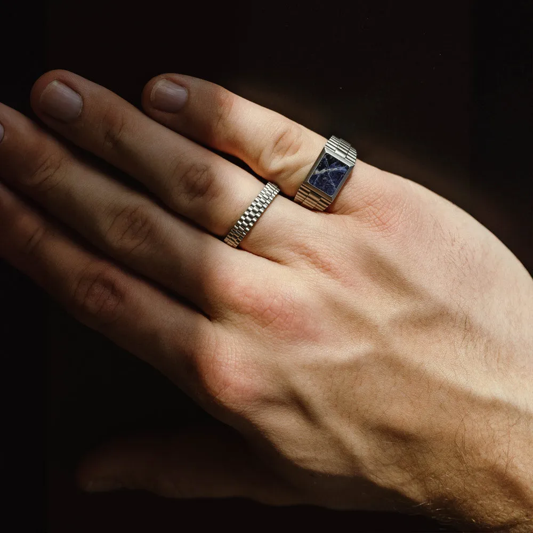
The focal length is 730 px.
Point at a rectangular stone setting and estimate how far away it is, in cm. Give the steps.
Position in the image: (328, 174)
Opposite edges: (320, 190), (337, 159)
Size in pixels = sqrt((337 - 320)^2 + (190 - 159)^2) = 35 px
True size ≈ 1.0 cm
Distance = focal length * true size / size in pixels = 730 * 1.0 / 35 = 20.9 cm
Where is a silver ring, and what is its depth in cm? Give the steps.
Position in the image: (327, 175)
Opposite edges: (307, 207), (347, 142)
Size in pixels = sqrt((347 - 307)^2 + (207 - 142)^2) = 76 px
True size ≈ 2.2 cm
Distance = focal length * true size / size in pixels = 730 * 2.2 / 76 = 21.1 cm
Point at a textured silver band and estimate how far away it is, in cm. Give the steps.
Position in the image: (313, 194)
Opposite edges: (305, 207), (346, 142)
Size in pixels = sqrt((346 - 305)^2 + (207 - 142)^2) = 77 px
True size ≈ 2.3 cm
Distance = focal length * true size / size in pixels = 730 * 2.3 / 77 = 21.8 cm
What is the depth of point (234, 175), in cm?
21.4
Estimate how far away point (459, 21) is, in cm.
23.2
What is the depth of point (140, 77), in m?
0.220
